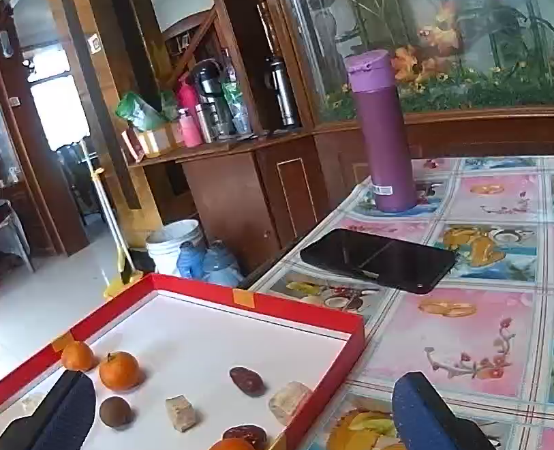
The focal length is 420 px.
Of the surface at (x=434, y=59) and the surface at (x=260, y=425), the camera is closer to the surface at (x=260, y=425).
Of the surface at (x=174, y=206) and the surface at (x=44, y=242), the one in front from the camera's view is the surface at (x=174, y=206).
Of the surface at (x=416, y=131) and the surface at (x=225, y=63), the camera is farther from the surface at (x=225, y=63).
The surface at (x=301, y=389) sits 0.26 m from the camera.
The surface at (x=260, y=425) and the surface at (x=174, y=206) sit about 2.11 m from each other.
